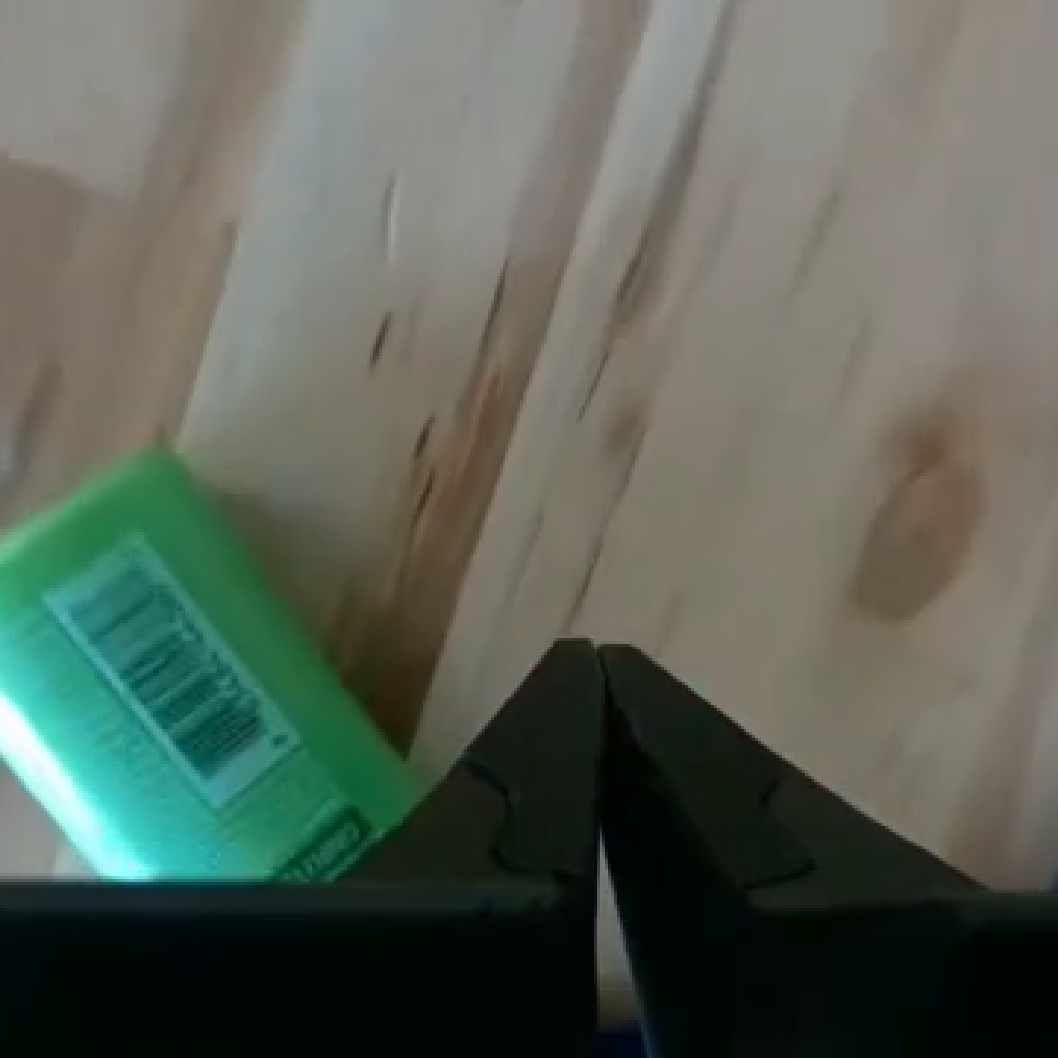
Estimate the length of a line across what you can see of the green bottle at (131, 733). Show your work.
True size ≈ 3.6 cm
Opposite edges: (41, 804), (287, 612)
Apparent size = √((287 − 41)² + (804 − 612)²) = 312 px
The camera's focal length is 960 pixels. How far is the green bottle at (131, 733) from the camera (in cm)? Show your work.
Distance from the camera = focal length × true size ÷ apparent size = 960 × 3.6 ÷ 312 = 11.1 cm
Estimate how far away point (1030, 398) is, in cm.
14.9
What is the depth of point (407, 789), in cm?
12.5
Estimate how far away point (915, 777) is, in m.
0.154
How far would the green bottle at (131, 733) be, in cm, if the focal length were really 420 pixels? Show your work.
Distance from the camera = focal length × true size ÷ apparent size = 420 × 3.6 ÷ 312 = 4.8 cm
